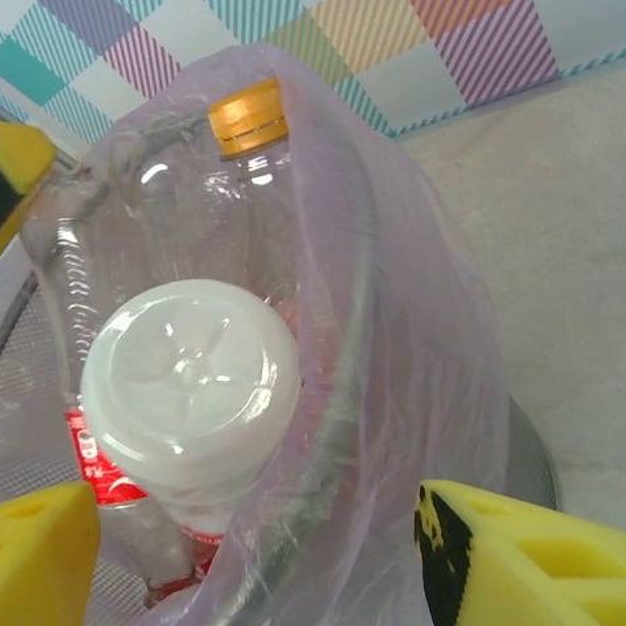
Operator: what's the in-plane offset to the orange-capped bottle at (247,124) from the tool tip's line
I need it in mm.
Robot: left 2, up 53
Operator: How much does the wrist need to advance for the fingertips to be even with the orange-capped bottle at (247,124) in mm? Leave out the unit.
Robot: 122
